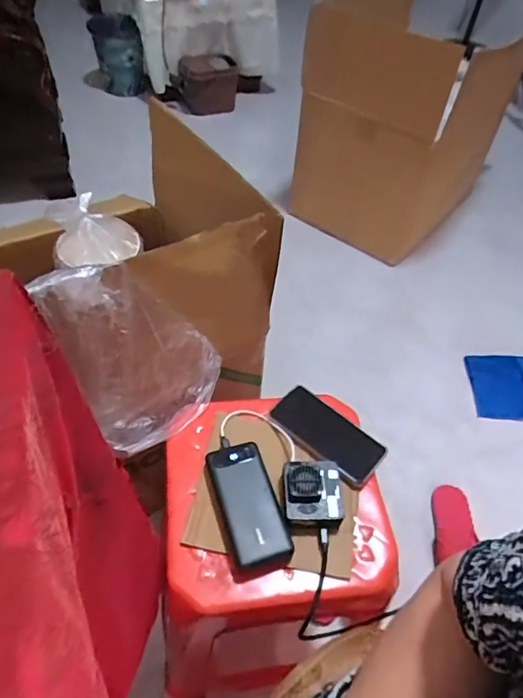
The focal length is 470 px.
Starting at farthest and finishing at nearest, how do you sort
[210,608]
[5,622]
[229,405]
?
[229,405] → [210,608] → [5,622]

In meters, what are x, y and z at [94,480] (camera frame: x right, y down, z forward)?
(-0.189, 0.149, 0.538)

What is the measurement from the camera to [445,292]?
1562 millimetres

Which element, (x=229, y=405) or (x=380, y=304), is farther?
(x=380, y=304)

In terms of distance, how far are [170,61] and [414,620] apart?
8.774 feet

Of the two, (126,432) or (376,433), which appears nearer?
(126,432)

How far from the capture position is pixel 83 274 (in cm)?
58.6

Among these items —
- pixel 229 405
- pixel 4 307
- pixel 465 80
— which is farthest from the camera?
pixel 465 80

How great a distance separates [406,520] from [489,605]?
0.910m

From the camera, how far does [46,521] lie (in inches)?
11.17

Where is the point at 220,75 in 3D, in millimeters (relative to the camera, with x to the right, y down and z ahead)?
(-192, -1276, 2217)

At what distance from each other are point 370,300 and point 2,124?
1.396m

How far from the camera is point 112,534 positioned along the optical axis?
59.6 centimetres

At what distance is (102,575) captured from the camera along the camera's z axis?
59.2cm

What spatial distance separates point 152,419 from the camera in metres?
0.736

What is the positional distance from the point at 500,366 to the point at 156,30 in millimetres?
2166

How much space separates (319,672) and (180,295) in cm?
51.9

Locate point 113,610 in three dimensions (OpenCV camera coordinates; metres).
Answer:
(-0.189, 0.333, 0.606)

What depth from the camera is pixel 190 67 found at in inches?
89.66

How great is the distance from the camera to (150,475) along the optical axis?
93.7cm

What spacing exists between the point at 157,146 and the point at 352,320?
2.553 ft

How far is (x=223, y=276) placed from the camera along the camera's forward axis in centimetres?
73.1

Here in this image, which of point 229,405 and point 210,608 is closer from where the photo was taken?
point 210,608
